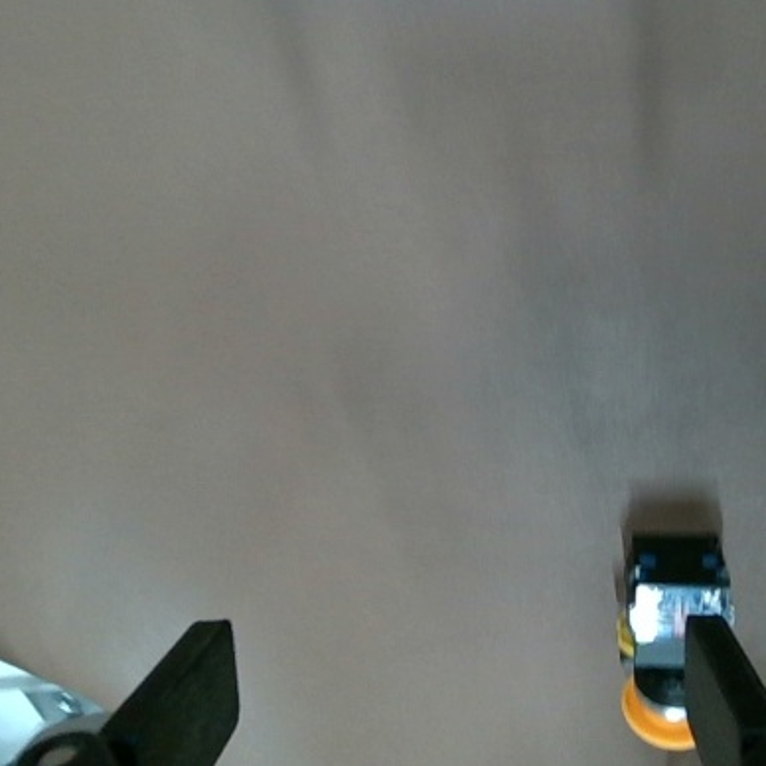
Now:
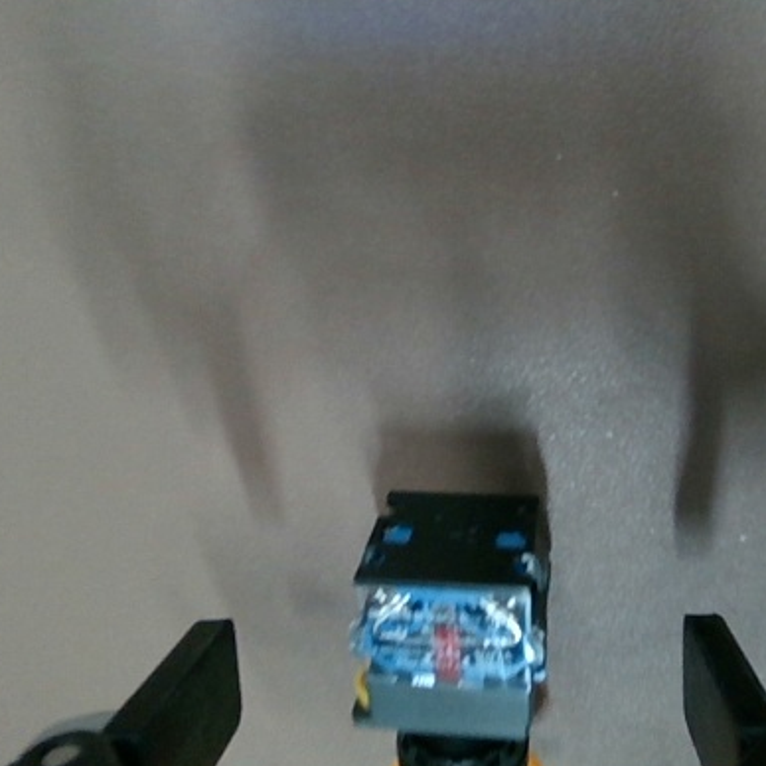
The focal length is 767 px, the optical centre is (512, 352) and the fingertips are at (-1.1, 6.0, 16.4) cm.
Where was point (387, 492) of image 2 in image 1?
[632, 532]
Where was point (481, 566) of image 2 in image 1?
[697, 575]
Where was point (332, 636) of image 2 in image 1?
[592, 602]
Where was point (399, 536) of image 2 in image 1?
[649, 559]
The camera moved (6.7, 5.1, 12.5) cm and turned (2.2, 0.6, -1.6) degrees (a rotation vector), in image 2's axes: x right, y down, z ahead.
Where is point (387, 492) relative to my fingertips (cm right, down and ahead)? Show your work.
Same point in image 1: (632, 532)
Lens distortion: small
Without the rotation = (632, 532) rotated by (-2.2, -0.6, 1.6) degrees = (619, 566)
Shift in x = 619 - 387 = 232 px
Pixels from centre = 619 - 512 = 107 px
Depth = (focal length · move right - pixels from centre · move ahead) / shift = (767 · 6.7 - 107 · 12.5) / 232 = (5138.9 - 1337.5) / 232 = 3801.4 / 232 = 16.4 cm
Right of the camera = (x - centre x) · depth / focal length = (387 - 512) · 16.4 / 767 = -2.7 cm
Down from the camera = (y - centre y) · depth / focal length = (492 - 352) · 16.4 / 767 = 3.0 cm
From the fingertips = (right, down, depth) - fingertips = (-2.7, 3.0, 16.4) - (-1.1, 6.0, 16.4) = (-1.6, -3.0, 0.0) cm
Between the fingers? no
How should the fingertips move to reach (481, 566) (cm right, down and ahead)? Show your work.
Same point in image 1: (697, 575)
Lens distortion: small
Without the rotation = (697, 575) rotated by (-2.2, -0.6, 1.6) degrees = (684, 612)
Shift in x = 684 - 481 = 203 px
Pixels from centre = 684 - 512 = 172 px
Depth = (focal length · move right - pixels from centre · move ahead) / shift = (767 · 6.7 - 172 · 12.5) / 203 = (5138.9 - 2150) / 203 = 2988.9 / 203 = 14.7 cm
Right of the camera = (x - centre x) · depth / focal length = (481 - 512) · 14.7 / 767 = -0.6 cm
Down from the camera = (y - centre y) · depth / focal length = (566 - 352) · 14.7 / 767 = 4.1 cm
From the fingertips = (right, down, depth) - fingertips = (-0.6, 4.1, 14.7) - (-1.1, 6.0, 16.4) = (0.5, -1.9, -1.7) cm
Between the fingers? no
